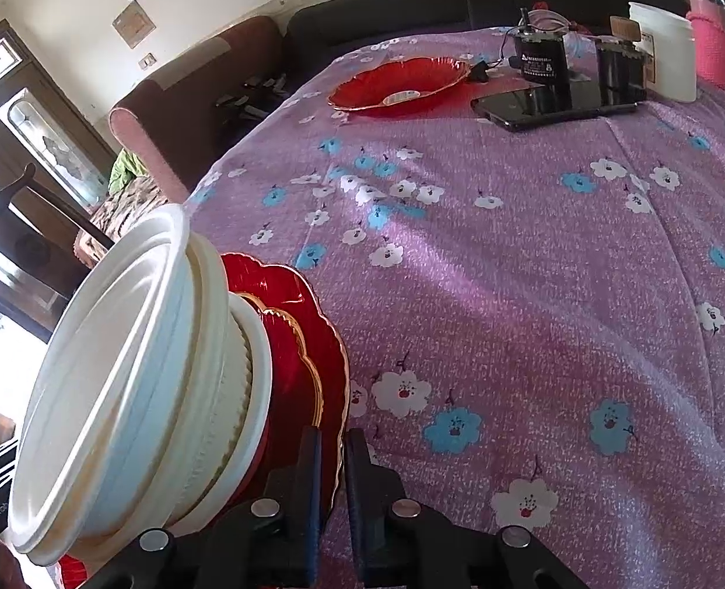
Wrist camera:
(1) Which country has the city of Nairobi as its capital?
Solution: Nairobi is the capital of Kenya.
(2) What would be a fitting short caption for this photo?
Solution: Gripper with stacked dishes on a floral tablecloth
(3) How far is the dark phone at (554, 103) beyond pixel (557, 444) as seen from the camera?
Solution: 5.8 inches.
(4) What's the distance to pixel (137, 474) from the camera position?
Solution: 2.7 inches.
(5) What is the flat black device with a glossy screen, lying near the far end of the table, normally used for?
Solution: It looks like a smartphone, which is normally used for calls, messages and going online.
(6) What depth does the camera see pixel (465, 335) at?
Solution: 6.8 inches.
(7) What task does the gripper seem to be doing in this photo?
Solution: It seems to be handling or moving a stack of white and red dishes over a table.
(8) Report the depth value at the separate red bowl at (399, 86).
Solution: 15.5 inches.
